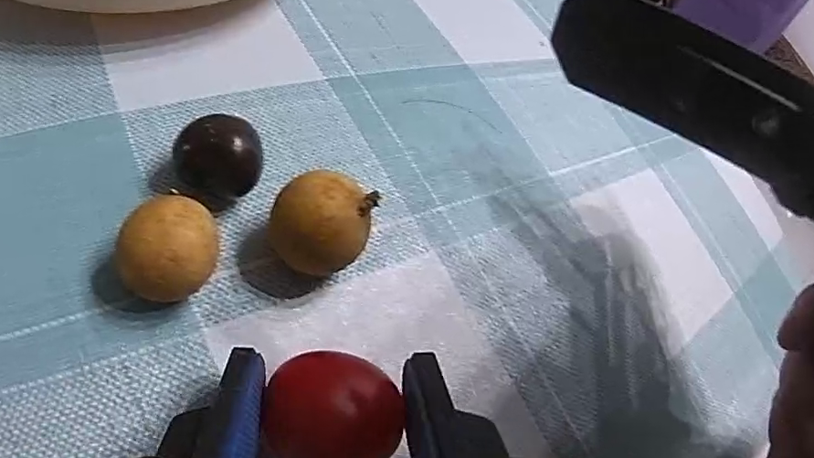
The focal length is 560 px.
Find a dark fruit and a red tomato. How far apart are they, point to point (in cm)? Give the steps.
Dark fruit: at (218, 149), depth ≈ 14.6 cm
Red tomato: at (330, 409), depth ≈ 11.1 cm
Gap in the image plane ≈ 6.5 cm
Depth gap = 14.6 - 11.1 = 3.5 cm
Distance = √(gap in the image plane² + depth gap²) = √(6.5² + 3.5²) = 7.4 cm
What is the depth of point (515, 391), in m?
0.157
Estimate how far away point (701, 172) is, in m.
0.270
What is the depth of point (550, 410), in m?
0.157
